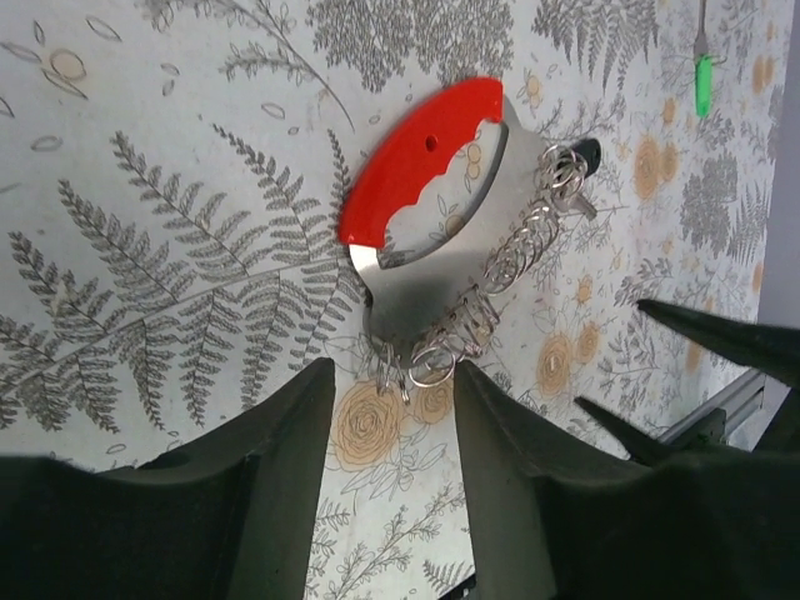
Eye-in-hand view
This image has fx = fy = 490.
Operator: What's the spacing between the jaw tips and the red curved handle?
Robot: Measured at the fingertips, my distance to the red curved handle is 9.7 centimeters.
